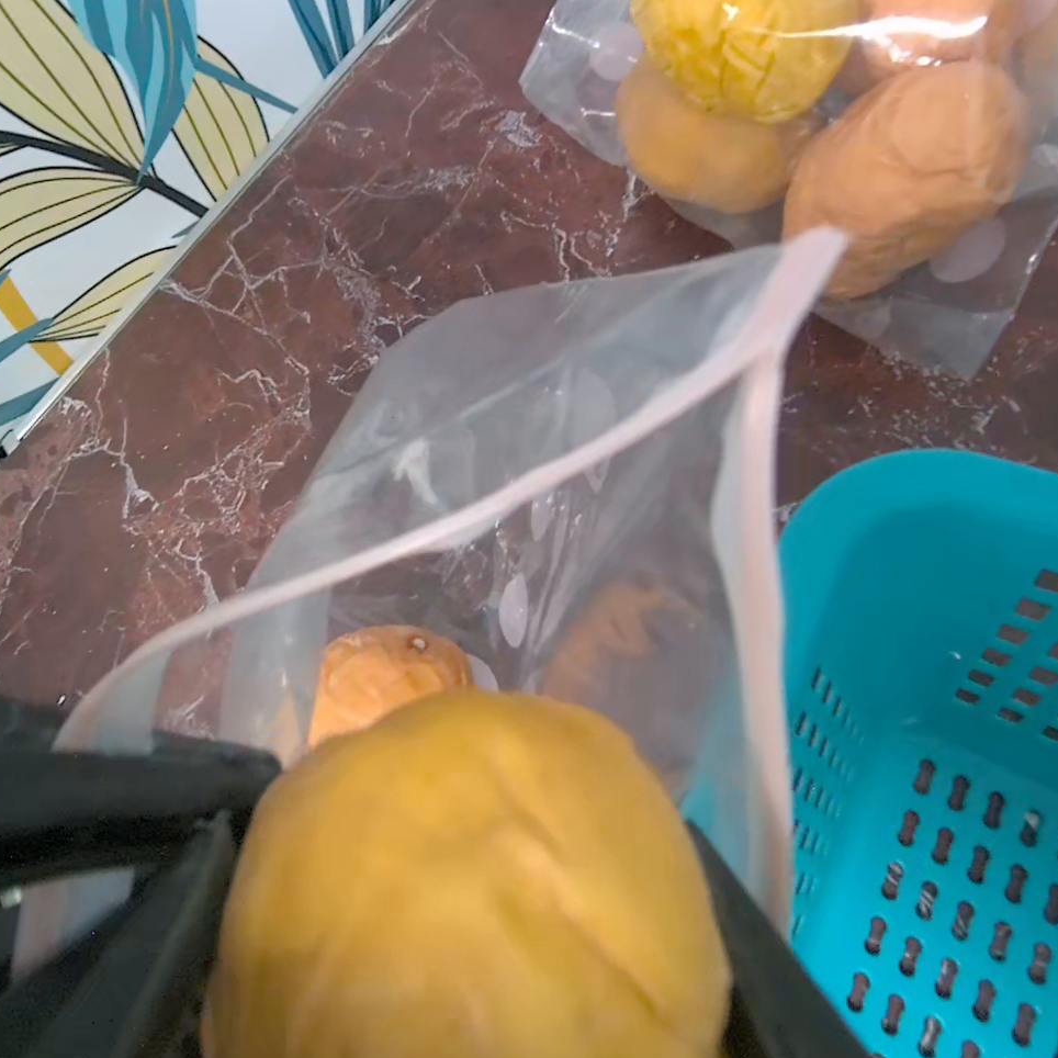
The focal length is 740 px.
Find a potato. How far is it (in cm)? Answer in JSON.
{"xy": [465, 975], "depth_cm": 6.4}
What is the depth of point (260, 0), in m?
0.505
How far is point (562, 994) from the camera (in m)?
0.064
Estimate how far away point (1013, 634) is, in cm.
18.4
